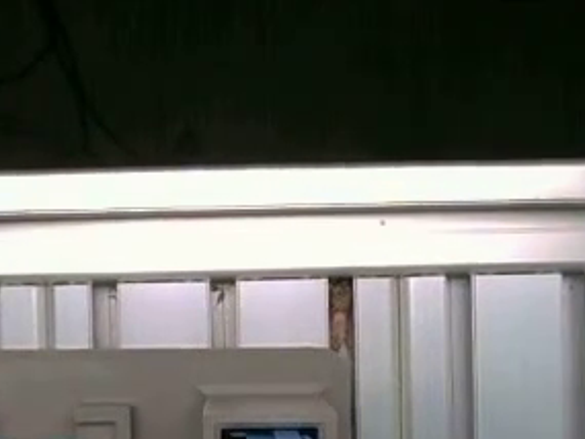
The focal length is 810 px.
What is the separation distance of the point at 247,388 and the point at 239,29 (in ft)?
2.96

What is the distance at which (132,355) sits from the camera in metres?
0.26

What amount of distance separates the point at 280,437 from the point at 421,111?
935 mm

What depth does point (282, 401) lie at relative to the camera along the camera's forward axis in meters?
0.25

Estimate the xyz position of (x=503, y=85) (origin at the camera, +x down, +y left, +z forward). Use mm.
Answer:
(-179, -283, 1129)

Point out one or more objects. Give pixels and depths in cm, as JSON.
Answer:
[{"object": "grey moulded holder tray", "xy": [146, 401], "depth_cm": 26.0}]

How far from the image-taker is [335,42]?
1115 millimetres

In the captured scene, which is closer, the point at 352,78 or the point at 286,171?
the point at 286,171

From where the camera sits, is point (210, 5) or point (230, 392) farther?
point (210, 5)

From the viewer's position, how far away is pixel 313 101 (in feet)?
3.63

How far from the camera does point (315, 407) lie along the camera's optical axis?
24.6 cm

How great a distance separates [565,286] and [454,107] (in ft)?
2.84

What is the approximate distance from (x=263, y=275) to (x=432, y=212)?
0.201ft

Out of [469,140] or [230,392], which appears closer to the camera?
[230,392]

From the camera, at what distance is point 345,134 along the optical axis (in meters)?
1.11

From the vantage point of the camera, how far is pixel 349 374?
27.7cm

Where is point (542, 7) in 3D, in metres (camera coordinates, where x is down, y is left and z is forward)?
(-0.285, -0.337, 1.140)

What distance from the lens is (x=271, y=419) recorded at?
0.23 m
